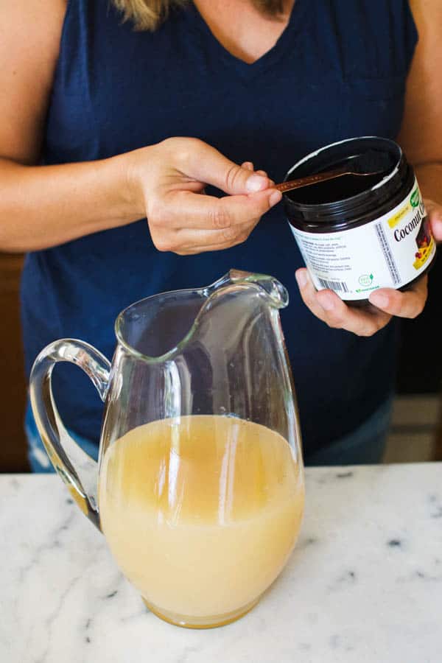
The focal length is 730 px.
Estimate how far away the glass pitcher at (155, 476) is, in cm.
49.7
